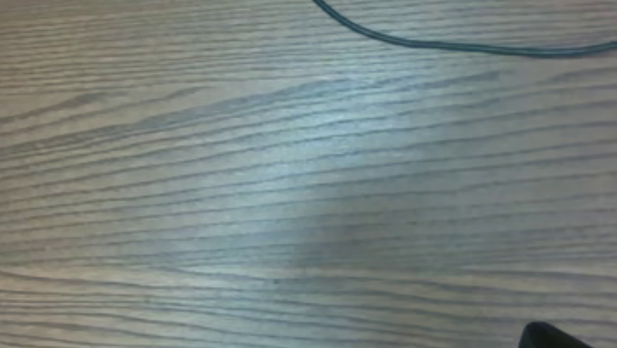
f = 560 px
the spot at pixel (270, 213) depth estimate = 0.36 meters
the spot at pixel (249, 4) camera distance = 0.37 meters
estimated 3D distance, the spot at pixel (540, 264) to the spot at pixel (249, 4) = 0.24 meters
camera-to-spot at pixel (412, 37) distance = 0.36 meters
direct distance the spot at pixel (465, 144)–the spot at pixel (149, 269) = 0.22 meters
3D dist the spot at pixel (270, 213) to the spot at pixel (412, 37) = 0.14 meters
